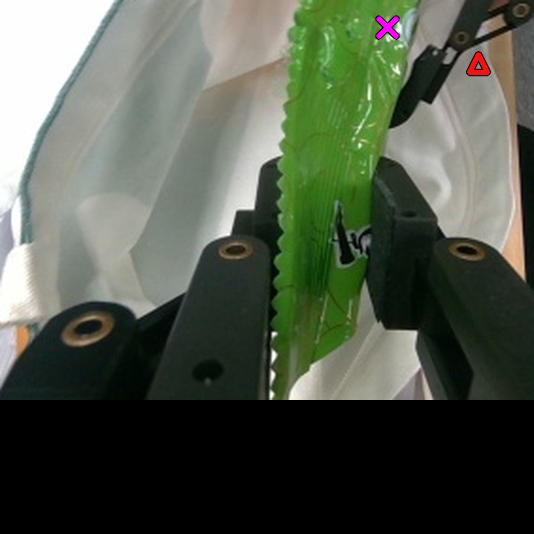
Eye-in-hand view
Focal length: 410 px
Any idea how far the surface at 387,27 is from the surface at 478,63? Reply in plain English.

The estimated distance from the surface at 478,63 to the surface at 387,27 is 16.0 cm.

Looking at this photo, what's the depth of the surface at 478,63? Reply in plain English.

Seen from the camera, the surface at 478,63 lies at a depth of 22.0 cm.

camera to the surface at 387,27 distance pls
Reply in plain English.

From the viewpoint of this photo, the surface at 387,27 is 9.3 cm away.

